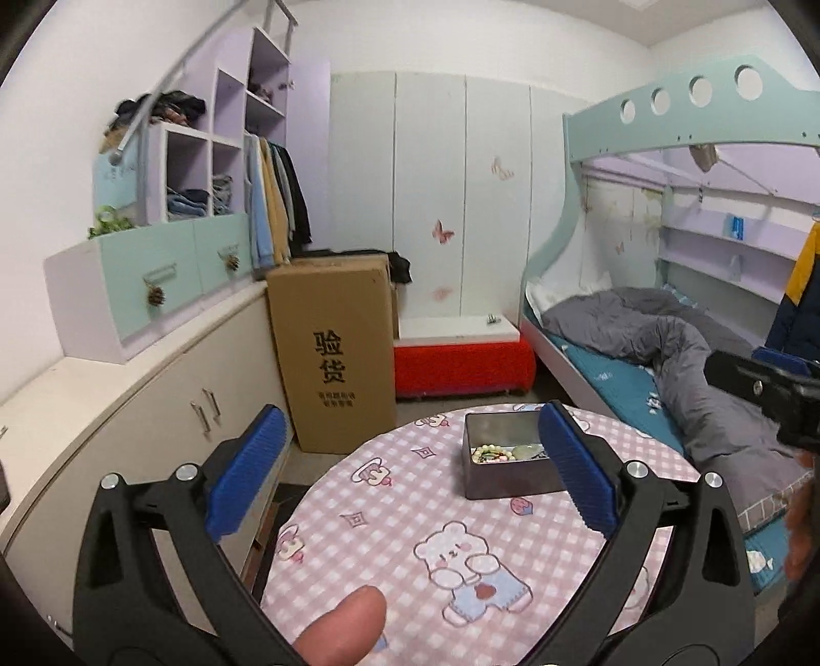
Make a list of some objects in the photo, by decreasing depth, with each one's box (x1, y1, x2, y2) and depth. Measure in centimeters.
white pillow: [525, 272, 612, 320], 169.2 cm
red storage bench: [394, 337, 536, 398], 160.2 cm
black garment: [293, 249, 412, 284], 153.0 cm
black garment: [271, 144, 312, 246], 148.6 cm
large cardboard box: [267, 257, 396, 454], 111.1 cm
folded dark clothing: [178, 189, 210, 205], 78.1 cm
folded dark clothing: [167, 195, 207, 217], 67.1 cm
gray rectangular box: [462, 411, 565, 500], 31.4 cm

